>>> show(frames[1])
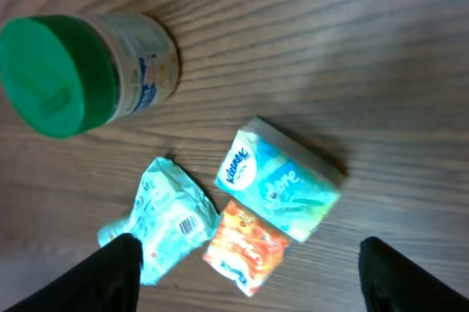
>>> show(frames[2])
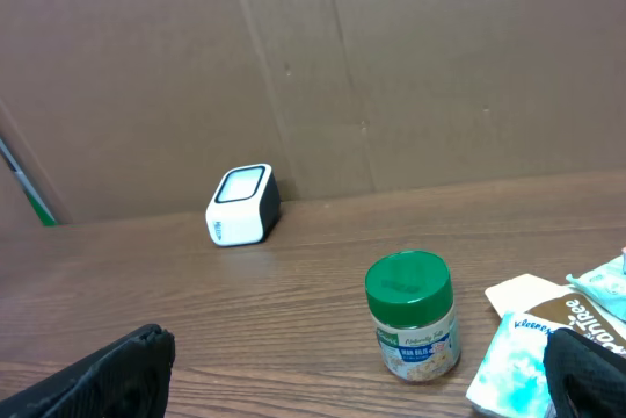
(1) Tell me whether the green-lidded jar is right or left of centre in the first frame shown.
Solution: left
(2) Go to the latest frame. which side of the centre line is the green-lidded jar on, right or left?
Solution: right
